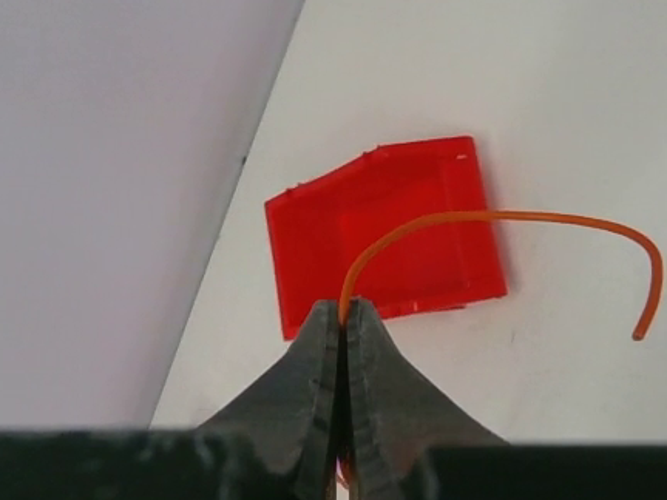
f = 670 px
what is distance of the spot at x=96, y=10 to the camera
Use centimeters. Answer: 56.2 cm
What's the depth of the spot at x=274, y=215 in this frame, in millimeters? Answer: 556 mm
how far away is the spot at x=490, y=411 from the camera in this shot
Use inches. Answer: 19.7 in
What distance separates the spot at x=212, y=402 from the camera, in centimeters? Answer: 74.7 cm
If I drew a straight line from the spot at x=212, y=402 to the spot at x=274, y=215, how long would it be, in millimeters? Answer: 288 mm
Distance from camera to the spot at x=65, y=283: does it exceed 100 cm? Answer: No
